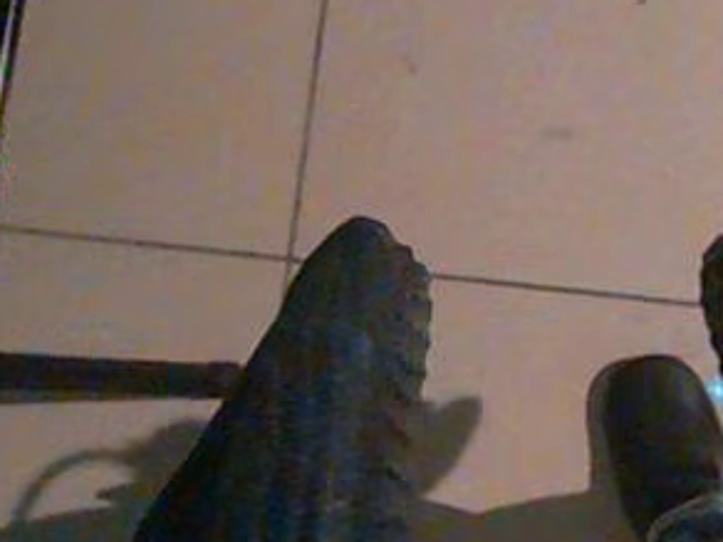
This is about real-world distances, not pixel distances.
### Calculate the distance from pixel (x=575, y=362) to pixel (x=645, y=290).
About 6.3 centimetres.

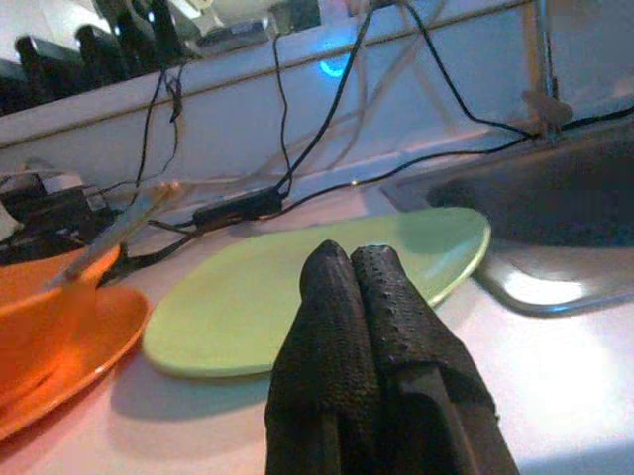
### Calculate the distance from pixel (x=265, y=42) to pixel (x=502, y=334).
About 51.2 centimetres.

